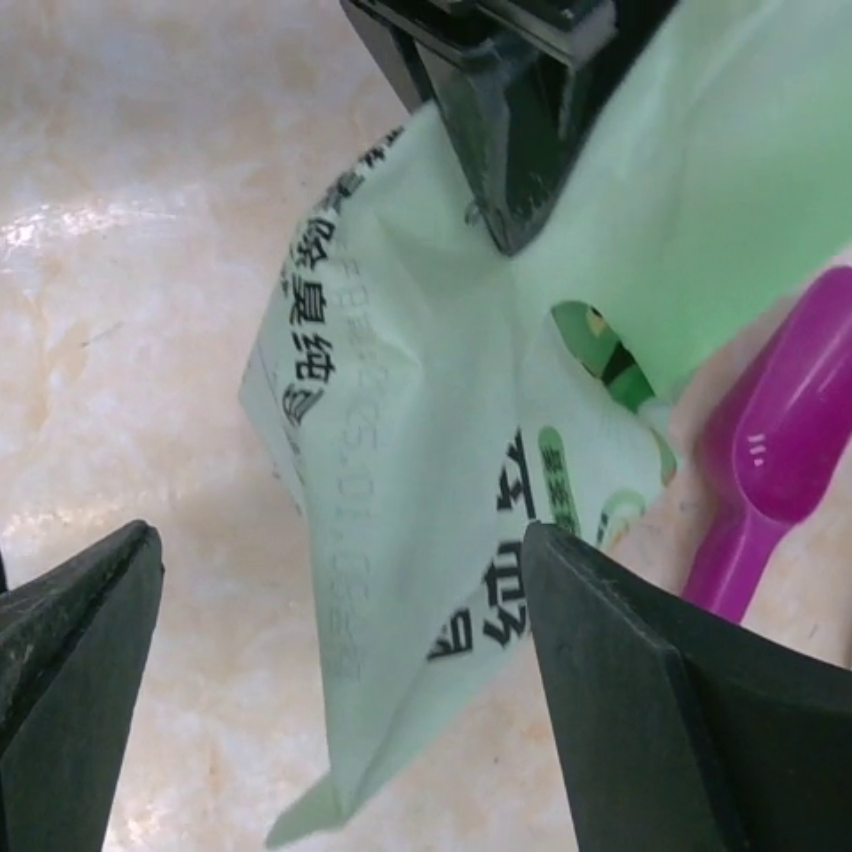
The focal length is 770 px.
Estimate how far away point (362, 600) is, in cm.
15.1
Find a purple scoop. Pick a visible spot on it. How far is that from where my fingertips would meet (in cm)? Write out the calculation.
Where the fingertips would meet: at (345, 537), depth ≈ 14.9 cm
Purple scoop: at (787, 418), depth ≈ 34.9 cm
Ahead = object depth - fingertip depth = 34.9 - 14.9 = 20.0 cm
Right of the fingertips ≈ 19.6 cm
Down from the fingertips ≈ -2.6 cm
Straight-line distance = sqrt(ahead^2 + right^2 + down^2) = sqrt(20.0^2 + 19.6^2 + (-2.6)^2) = 28.1 cm
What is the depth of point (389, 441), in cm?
15.9
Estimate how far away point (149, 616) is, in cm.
14.1
